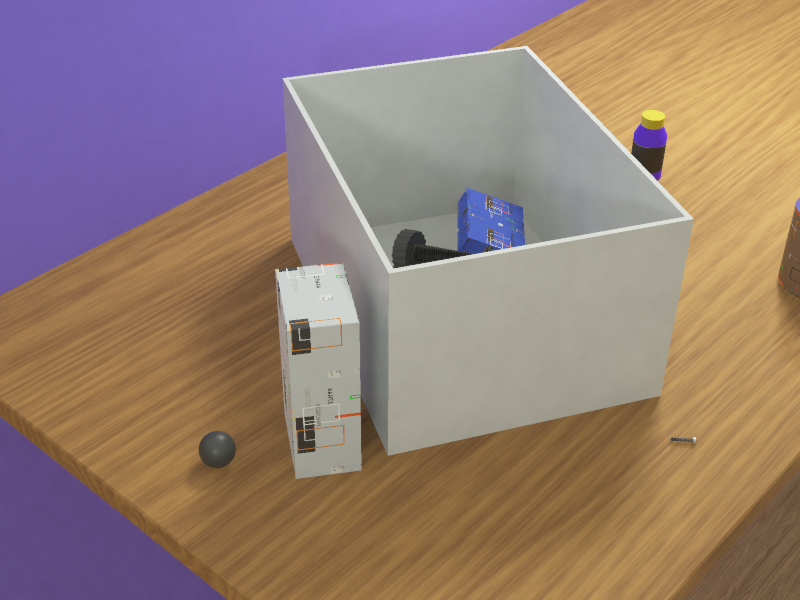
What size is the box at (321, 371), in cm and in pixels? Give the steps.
Physical span ≈ 20.3 cm
Opposite edges: (315, 265), (328, 474)
Span in pixels = √((328 − 315)² + (474 − 265)²) = 209 px
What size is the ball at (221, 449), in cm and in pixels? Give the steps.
Physical span ≈ 3.5 cm
Opposite edges: (198, 449), (235, 449)
Span in pixels = 235 − 198 = 37 px
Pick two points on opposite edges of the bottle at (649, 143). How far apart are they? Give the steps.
Physical span ≈ 4.2 cm
Opposite edges: (633, 141), (665, 146)
Span in pixels = √((665 − 633)² + (146 − 141)²) = 32 px
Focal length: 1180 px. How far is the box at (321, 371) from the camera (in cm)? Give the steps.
Depth = focal length × physical span / span in pixels = 1180 × 20.3 / 209 = 114.6 cm
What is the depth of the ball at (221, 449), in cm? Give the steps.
Depth = focal length × physical span / span in pixels = 1180 × 3.5 / 37 = 111.6 cm
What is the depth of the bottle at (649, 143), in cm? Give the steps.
Depth = focal length × physical span / span in pixels = 1180 × 4.2 / 32 = 154.9 cm
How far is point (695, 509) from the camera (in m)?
1.107
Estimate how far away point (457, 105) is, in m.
1.420
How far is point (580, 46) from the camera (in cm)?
193.1
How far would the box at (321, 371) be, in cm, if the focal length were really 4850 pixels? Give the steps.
Depth = focal length × physical span / span in pixels = 4850 × 20.3 / 209 = 471.1 cm
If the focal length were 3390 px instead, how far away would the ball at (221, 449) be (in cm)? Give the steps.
Depth = focal length × physical span / span in pixels = 3390 × 3.5 / 37 = 320.7 cm
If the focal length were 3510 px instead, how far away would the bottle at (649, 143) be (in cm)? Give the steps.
Depth = focal length × physical span / span in pixels = 3510 × 4.2 / 32 = 460.7 cm
